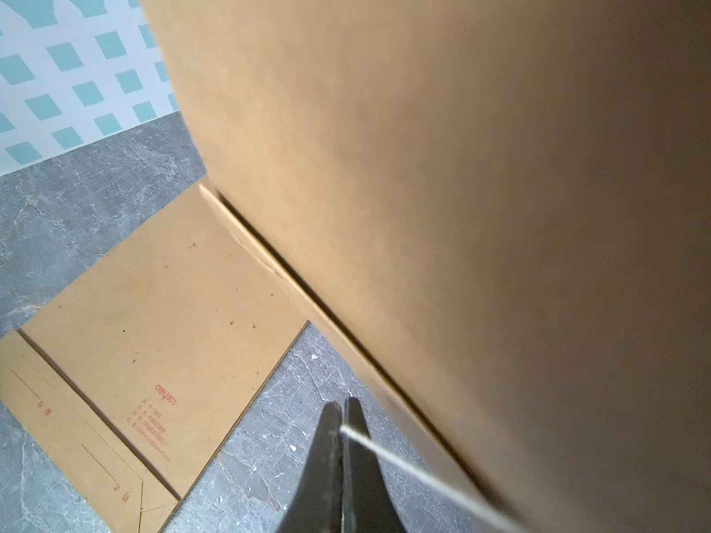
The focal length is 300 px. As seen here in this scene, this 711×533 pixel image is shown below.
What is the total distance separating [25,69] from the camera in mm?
367

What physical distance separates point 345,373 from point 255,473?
110 mm

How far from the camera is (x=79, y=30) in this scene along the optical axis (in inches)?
14.80

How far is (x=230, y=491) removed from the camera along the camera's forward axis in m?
0.25

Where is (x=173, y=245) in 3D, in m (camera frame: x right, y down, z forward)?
(-0.219, -0.024, 0.347)

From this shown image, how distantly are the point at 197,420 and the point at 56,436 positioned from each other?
4.58 inches

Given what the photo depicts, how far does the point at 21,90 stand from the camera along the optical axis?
14.85 inches

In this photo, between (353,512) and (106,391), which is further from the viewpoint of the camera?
(106,391)

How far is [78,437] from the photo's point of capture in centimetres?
24.8

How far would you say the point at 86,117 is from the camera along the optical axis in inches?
17.47

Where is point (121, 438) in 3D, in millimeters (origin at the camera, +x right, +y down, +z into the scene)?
(-204, 139, 252)

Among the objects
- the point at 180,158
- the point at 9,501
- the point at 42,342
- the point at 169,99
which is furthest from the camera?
the point at 169,99

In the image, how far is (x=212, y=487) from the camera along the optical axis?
0.813ft

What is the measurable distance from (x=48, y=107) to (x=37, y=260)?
23.8cm

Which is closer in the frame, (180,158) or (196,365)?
(196,365)

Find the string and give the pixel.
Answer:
(401,463)

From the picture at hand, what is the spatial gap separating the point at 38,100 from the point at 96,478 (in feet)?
1.57

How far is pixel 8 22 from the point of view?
1.090 ft
